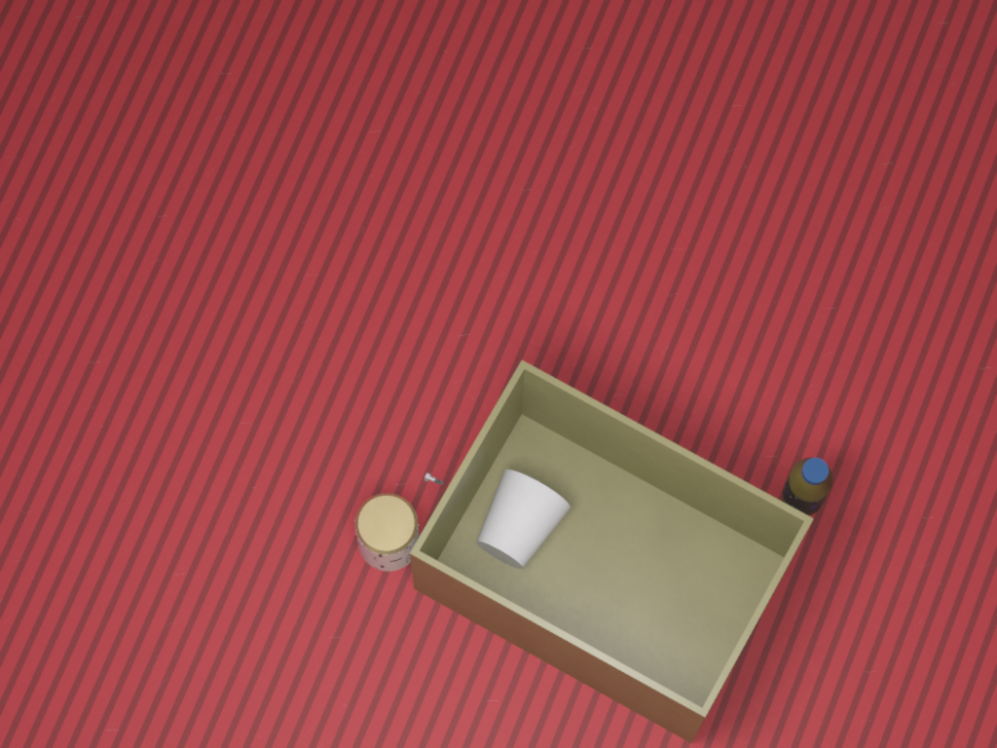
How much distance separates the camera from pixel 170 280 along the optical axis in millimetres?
3704

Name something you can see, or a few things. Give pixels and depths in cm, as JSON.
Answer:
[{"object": "bottle", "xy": [808, 485], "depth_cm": 351.8}, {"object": "can", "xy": [387, 531], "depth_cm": 351.3}]

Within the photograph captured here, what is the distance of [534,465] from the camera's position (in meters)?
3.644

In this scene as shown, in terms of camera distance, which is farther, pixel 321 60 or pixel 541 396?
pixel 321 60

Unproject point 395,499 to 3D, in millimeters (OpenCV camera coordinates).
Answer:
(-121, 147, 3523)

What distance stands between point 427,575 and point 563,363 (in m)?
0.364

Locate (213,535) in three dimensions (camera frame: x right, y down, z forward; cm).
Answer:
(-34.4, 19.5, 362.3)

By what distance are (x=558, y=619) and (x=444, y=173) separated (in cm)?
58.1

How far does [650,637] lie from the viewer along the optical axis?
3.591m

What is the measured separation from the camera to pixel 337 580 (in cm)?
360.9

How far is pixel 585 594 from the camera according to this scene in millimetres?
3604

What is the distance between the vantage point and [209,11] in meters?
3.794

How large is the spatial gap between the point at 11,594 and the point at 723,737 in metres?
0.871

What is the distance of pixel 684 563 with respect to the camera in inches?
142.31

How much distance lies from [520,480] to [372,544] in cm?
19.3

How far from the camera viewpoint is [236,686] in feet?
11.734

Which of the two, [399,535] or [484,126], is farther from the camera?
[484,126]
